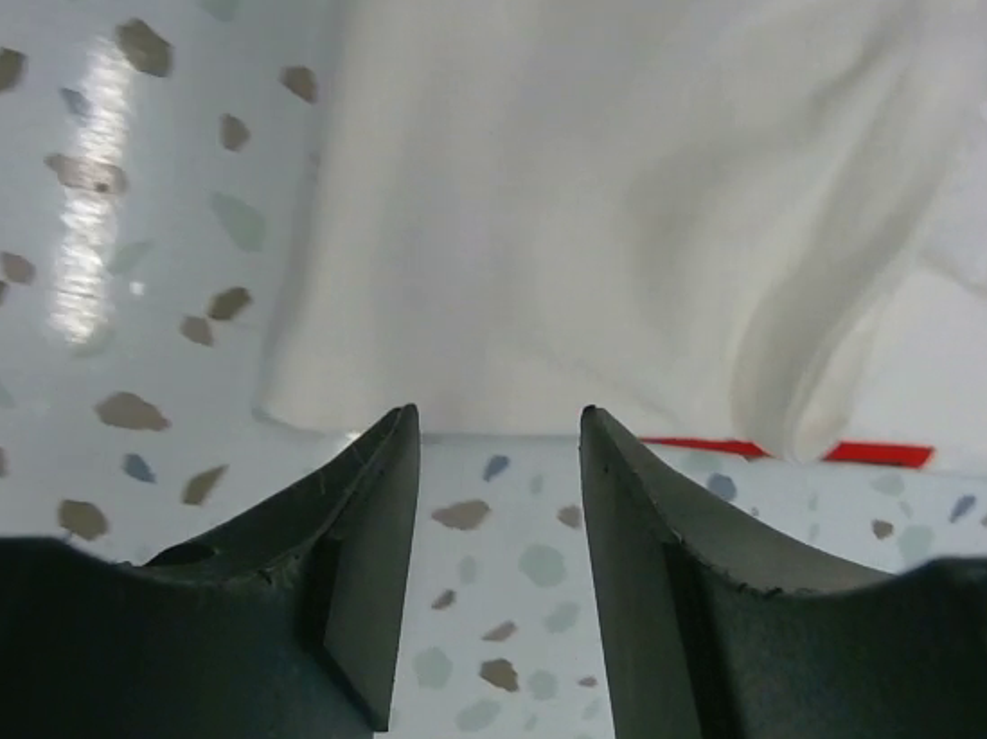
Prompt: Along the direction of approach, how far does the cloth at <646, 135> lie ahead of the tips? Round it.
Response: 0.12 metres.

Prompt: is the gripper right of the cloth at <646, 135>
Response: No.

